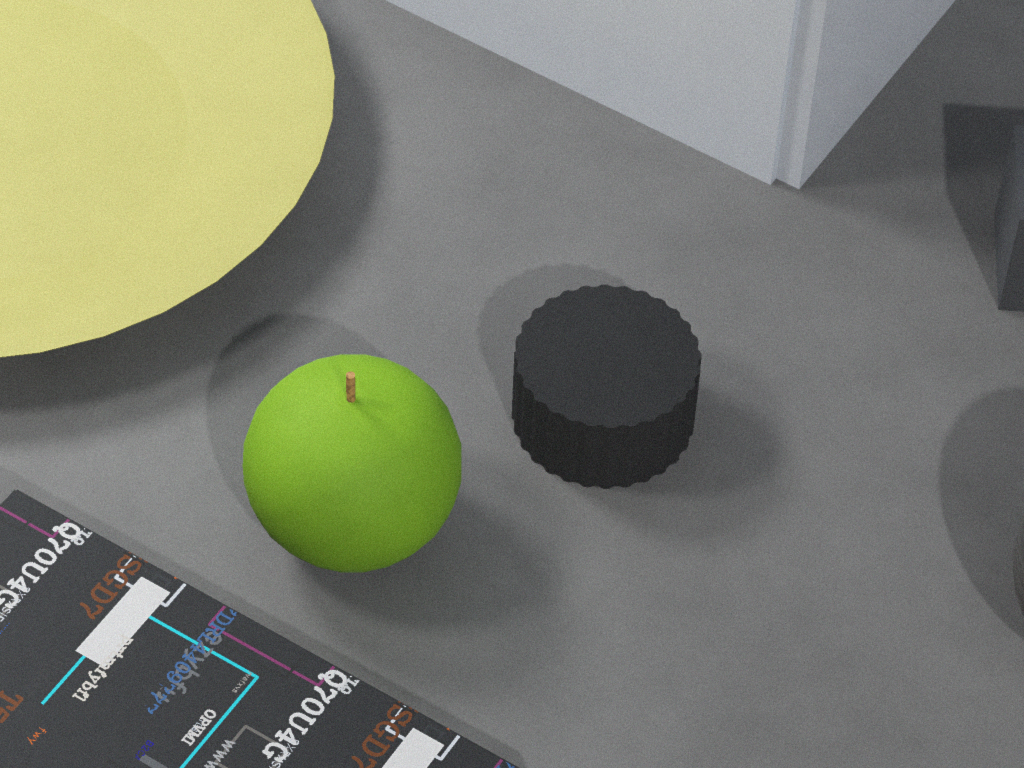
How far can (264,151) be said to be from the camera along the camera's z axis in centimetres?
90.8

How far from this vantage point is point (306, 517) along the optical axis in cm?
79.1

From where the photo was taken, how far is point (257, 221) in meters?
0.882

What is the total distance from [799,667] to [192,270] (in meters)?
0.214

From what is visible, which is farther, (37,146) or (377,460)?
(37,146)

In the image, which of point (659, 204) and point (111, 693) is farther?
point (659, 204)

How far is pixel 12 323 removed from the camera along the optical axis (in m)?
0.860

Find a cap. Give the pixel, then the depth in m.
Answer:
(605, 386), 0.835 m

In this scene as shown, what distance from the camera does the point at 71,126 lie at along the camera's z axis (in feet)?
3.043

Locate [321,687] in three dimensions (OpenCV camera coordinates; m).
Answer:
(-0.050, 0.079, 0.768)

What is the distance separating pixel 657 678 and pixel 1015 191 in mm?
189

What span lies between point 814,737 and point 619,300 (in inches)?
5.62

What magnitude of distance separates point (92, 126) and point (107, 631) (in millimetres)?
211

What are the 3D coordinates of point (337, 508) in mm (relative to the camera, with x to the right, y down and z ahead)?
(-46, 33, 787)

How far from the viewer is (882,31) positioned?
0.925 m

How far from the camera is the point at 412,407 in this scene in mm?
797

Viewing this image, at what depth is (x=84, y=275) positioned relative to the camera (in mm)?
883

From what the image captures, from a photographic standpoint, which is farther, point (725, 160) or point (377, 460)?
point (725, 160)
